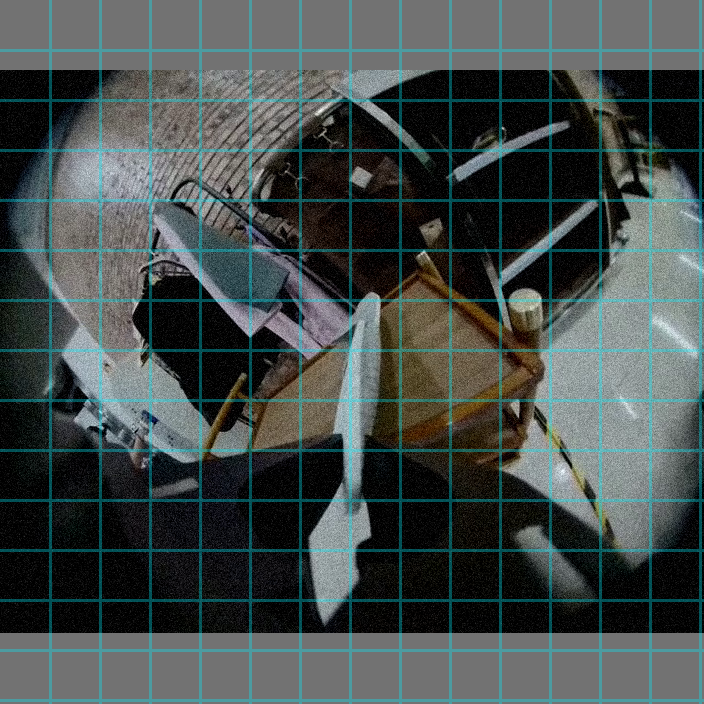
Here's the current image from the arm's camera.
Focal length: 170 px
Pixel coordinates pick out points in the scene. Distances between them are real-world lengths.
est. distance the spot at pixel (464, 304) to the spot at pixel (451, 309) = 1.2 inches.
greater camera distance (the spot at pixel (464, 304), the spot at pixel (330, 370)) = The spot at pixel (330, 370).
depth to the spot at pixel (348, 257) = 14.5 inches.
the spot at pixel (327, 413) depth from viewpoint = 10.7 inches.
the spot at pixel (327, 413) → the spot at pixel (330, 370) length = 4.1 inches.
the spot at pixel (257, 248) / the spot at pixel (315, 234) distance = 7.5 inches.
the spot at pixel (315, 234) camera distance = 13.6 inches.
